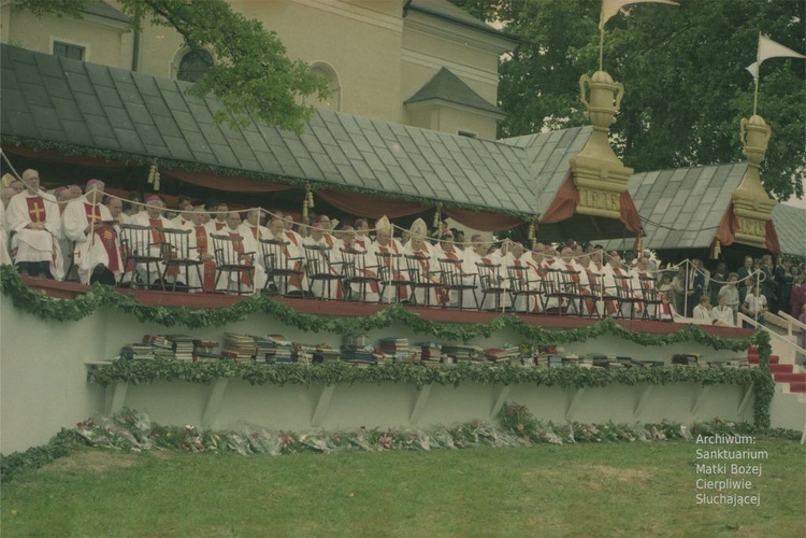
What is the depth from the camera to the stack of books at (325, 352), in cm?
1734.4
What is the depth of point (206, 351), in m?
16.172
